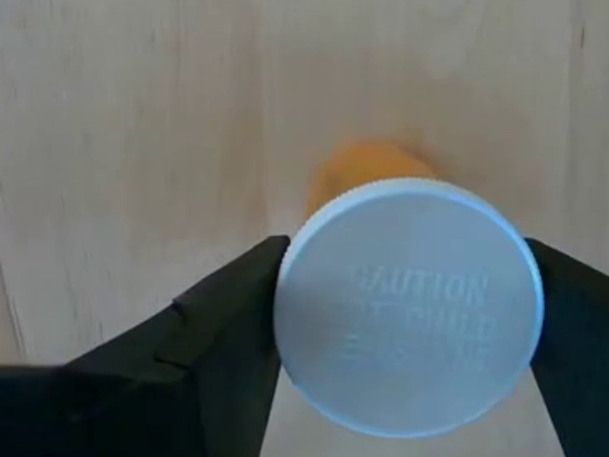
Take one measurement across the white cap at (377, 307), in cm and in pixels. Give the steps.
Real span ≈ 4.3 cm
Opposite edges: (274, 307), (543, 307)
Span in pixels = 543 - 274 = 269 px
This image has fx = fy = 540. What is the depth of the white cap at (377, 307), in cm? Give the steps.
Distance = focal length * real span / span in pixels = 540 * 4.3 / 269 = 8.6 cm
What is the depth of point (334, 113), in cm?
15.6
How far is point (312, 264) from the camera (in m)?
0.08
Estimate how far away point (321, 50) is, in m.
0.15
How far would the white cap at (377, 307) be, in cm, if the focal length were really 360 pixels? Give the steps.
Distance = focal length * real span / span in pixels = 360 * 4.3 / 269 = 5.8 cm
